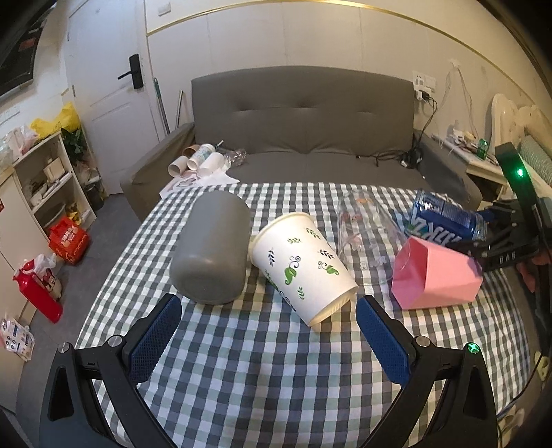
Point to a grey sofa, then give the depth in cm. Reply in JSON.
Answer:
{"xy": [303, 131], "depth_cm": 92.1}

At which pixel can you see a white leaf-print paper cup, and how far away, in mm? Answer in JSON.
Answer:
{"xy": [303, 265], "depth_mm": 157}

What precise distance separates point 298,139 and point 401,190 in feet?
2.43

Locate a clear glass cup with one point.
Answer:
(366,238)

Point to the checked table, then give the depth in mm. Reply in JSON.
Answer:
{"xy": [262, 378], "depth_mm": 143}

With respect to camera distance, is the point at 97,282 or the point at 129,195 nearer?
the point at 129,195

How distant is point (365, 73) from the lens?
0.71 meters

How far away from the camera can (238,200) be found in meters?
0.22

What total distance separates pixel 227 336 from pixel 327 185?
0.28 m

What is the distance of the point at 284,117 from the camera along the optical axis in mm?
900

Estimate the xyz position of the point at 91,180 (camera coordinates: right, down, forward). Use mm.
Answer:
(-1573, -501, 1353)

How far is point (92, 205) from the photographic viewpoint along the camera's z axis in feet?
4.48

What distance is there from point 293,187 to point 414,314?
260 mm

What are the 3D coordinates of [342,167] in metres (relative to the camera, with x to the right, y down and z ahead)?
(0.312, -0.292, 0.828)

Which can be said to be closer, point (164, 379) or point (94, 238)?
point (164, 379)

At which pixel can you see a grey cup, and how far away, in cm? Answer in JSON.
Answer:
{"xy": [212, 251], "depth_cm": 16.7}

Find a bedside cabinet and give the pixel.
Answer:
[482, 165]

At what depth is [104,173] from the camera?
4.607ft

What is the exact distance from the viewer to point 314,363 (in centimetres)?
14.9

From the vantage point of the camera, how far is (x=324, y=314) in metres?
0.17

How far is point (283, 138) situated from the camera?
0.96 meters

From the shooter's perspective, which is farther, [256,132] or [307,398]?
[256,132]

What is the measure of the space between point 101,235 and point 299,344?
158.0cm
